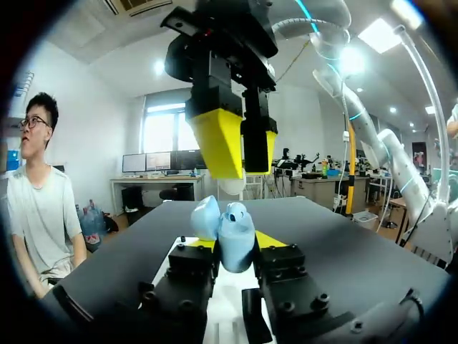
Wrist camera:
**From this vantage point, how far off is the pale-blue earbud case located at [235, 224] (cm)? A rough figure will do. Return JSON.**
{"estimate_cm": 9}

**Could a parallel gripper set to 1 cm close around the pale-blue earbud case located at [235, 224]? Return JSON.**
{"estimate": false}

